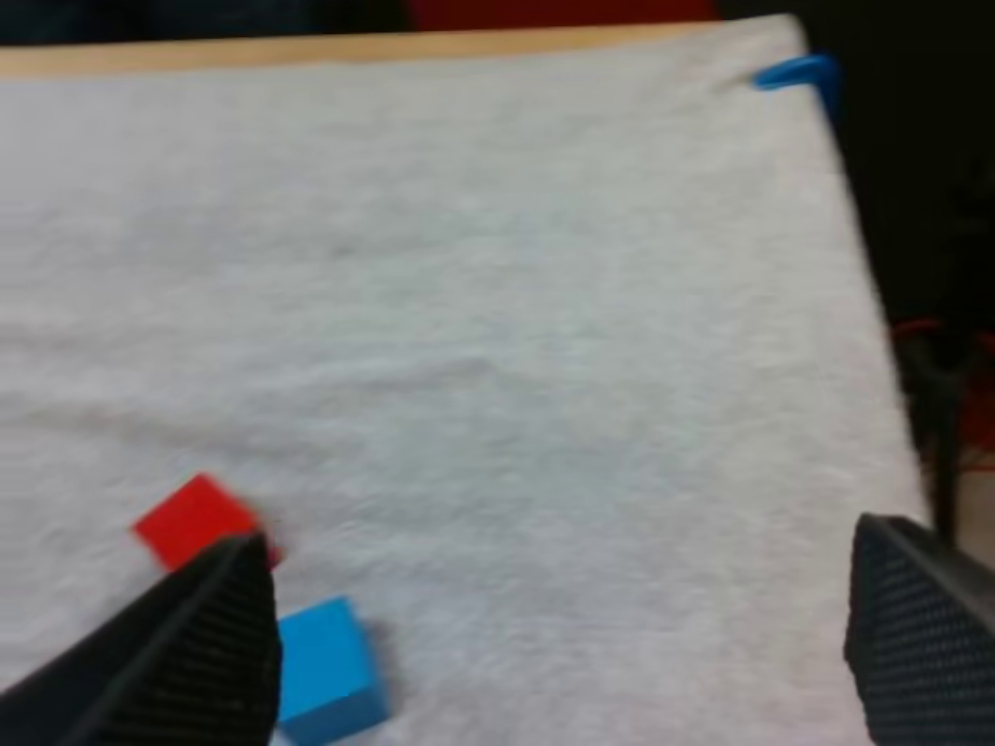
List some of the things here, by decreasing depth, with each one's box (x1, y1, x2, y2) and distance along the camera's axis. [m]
1. blue clamp: [754, 54, 841, 123]; 0.614 m
2. white cloth: [0, 19, 920, 746]; 0.478 m
3. red cube: [134, 474, 281, 570]; 0.401 m
4. blue cube: [278, 598, 389, 746]; 0.346 m

